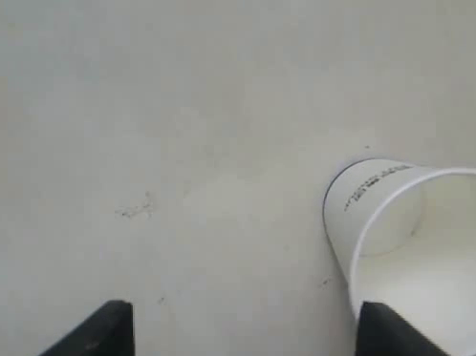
The lateral offset of the paper cup at (434, 259) from the gripper fingertips is 0.087 m right.
The axial distance from the jaws to the paper cup at (434, 259) is 0.096 m.
